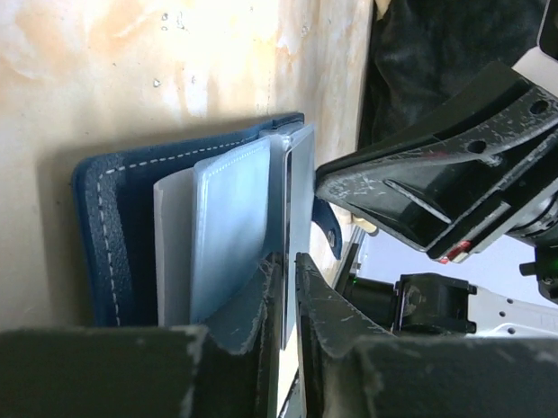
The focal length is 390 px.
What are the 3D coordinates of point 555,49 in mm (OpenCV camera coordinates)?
(147, -85, 201)

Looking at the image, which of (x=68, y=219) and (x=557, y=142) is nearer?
(x=68, y=219)

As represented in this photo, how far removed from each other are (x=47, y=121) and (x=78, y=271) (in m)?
0.031

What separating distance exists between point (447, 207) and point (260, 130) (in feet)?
0.400

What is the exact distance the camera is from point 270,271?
4.83 inches

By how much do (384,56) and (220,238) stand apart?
382 millimetres

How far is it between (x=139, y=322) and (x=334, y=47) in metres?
0.240

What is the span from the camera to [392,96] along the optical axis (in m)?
0.424

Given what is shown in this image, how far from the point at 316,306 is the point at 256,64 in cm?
10.1

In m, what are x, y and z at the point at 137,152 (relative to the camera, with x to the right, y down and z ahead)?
(-0.031, -0.012, 0.085)

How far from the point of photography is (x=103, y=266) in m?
0.079

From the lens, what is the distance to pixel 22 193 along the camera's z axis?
67mm

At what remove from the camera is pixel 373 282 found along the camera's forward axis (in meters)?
0.495

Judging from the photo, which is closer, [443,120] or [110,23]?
[110,23]

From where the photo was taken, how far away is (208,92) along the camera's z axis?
4.69 inches

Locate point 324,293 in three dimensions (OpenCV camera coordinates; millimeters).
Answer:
(11, 21, 96)

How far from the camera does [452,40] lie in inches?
15.68

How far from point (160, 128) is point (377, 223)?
145 millimetres

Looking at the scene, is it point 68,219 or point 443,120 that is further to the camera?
point 443,120

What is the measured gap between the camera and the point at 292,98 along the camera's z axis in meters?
0.198

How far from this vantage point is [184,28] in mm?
102

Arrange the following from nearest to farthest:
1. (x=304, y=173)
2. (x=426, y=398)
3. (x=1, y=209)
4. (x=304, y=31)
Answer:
1. (x=426, y=398)
2. (x=1, y=209)
3. (x=304, y=173)
4. (x=304, y=31)

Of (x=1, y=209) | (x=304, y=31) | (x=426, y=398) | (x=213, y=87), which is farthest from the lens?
(x=304, y=31)
